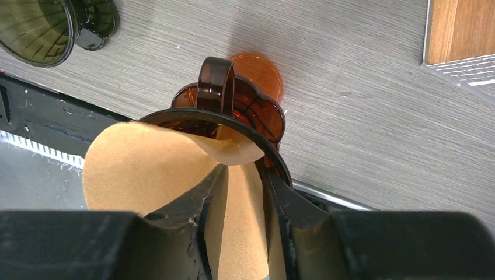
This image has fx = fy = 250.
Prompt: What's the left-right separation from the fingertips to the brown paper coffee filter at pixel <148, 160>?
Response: left by 1.7 in

